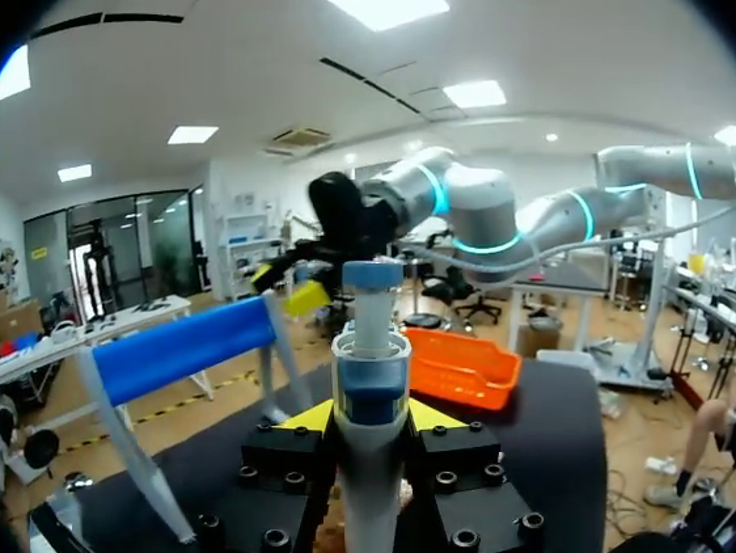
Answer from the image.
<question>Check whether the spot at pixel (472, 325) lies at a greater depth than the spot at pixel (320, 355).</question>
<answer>Yes.</answer>
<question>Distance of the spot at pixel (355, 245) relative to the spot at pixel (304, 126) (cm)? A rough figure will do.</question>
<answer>392</answer>
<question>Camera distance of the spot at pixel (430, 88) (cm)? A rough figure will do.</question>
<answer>246</answer>
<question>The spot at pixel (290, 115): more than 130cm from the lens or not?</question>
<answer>Yes.</answer>
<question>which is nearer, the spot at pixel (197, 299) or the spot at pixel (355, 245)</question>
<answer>spot at pixel (355, 245)</answer>
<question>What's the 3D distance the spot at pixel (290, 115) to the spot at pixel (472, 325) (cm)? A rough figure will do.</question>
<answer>333</answer>
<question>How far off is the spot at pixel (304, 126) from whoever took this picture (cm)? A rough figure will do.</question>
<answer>349</answer>
